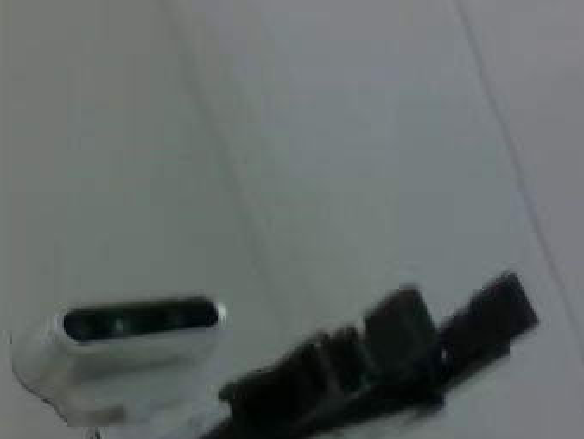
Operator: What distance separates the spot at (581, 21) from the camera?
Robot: about 50.6 cm
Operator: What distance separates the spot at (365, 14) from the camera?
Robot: about 69.6 cm
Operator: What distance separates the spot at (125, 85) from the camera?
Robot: about 97.7 cm
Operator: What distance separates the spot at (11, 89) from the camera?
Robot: about 94.0 cm
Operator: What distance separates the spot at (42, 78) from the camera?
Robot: about 95.0 cm
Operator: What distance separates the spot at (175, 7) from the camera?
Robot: about 99.4 cm
